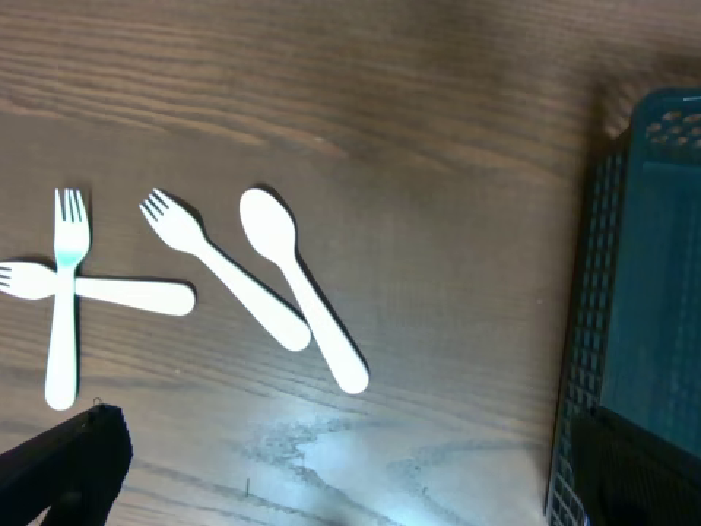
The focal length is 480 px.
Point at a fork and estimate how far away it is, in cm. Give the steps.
Position in the image: (70, 234)
Edge pixels: (63, 410), (73, 191)
Size in the image = √((73 - 63)² + (410 - 191)²) = 219 px
Physical size ≈ 16.3 cm
Distance from the camera = focal length × physical size / size in the image = 480 × 16.3 / 219 = 35.7 cm
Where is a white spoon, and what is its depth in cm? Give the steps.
Position in the image: (269, 225)
Edge pixels: (250, 190), (352, 393)
Size in the image = √((352 - 250)² + (393 - 190)²) = 227 px
Physical size ≈ 16.3 cm
Distance from the camera = focal length × physical size / size in the image = 480 × 16.3 / 227 = 34.5 cm
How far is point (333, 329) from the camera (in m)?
0.336
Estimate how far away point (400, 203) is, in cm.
34.1
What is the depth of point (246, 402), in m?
0.343
